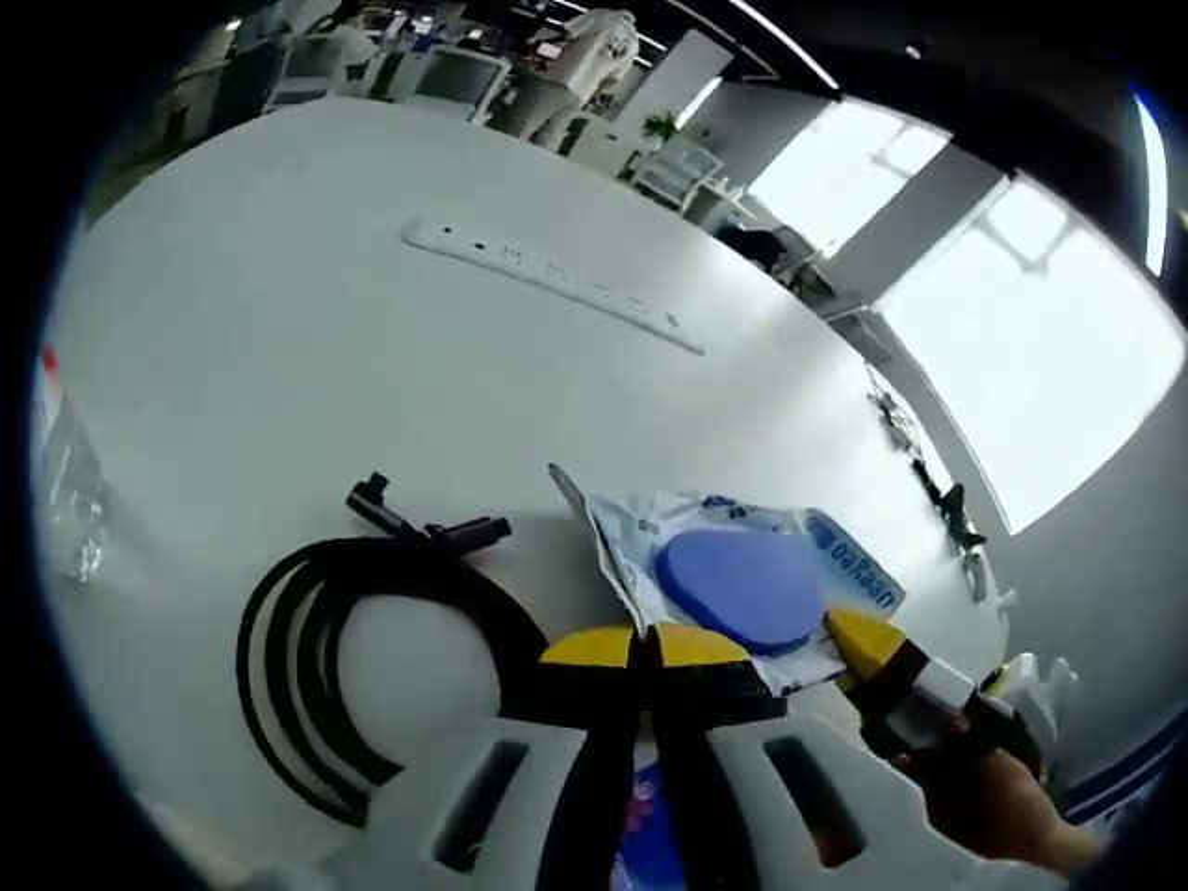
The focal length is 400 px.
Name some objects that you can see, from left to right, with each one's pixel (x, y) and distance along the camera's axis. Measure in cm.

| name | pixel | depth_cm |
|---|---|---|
| white power strip | [529, 266] | 29.4 |
| green potted plant | [659, 127] | 233.4 |
| office chair | [672, 175] | 239.9 |
| blue plastic object | [758, 589] | 18.4 |

